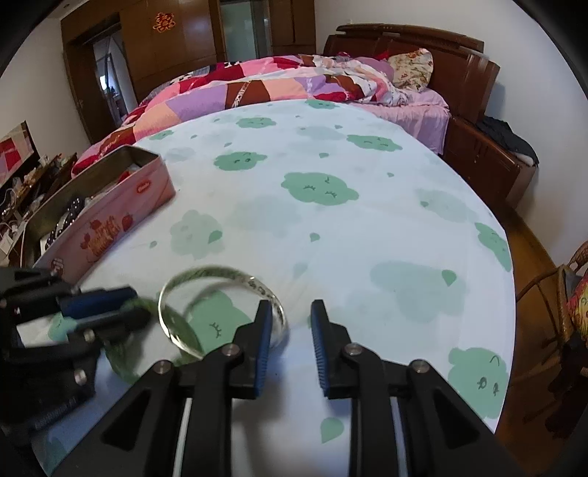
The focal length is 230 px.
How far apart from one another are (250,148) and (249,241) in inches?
6.10

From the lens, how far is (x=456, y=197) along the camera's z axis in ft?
0.566

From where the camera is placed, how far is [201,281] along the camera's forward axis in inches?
5.70

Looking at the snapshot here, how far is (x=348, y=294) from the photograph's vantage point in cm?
12.9

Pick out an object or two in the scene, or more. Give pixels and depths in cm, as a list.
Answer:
- green cloud-print cloth (331, 191): 19.2 cm
- patchwork quilt (279, 84): 77.9 cm

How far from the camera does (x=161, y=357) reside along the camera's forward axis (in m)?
0.110

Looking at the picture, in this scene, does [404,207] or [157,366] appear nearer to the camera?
[157,366]

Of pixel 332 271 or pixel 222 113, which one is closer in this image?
pixel 332 271

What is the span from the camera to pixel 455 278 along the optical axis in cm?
12.1

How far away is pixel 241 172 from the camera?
0.226 m

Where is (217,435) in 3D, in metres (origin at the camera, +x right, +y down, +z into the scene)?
(-0.018, 0.047, 0.041)

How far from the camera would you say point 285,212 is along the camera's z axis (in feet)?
0.592

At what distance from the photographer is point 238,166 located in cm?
23.6

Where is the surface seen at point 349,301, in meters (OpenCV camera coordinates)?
(0.037, 0.030, 0.126)

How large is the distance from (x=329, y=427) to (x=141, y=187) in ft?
0.780

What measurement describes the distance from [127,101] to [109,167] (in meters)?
4.896

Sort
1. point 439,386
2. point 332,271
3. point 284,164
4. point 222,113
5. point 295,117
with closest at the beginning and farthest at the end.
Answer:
1. point 439,386
2. point 332,271
3. point 284,164
4. point 295,117
5. point 222,113

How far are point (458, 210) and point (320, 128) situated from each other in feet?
0.683
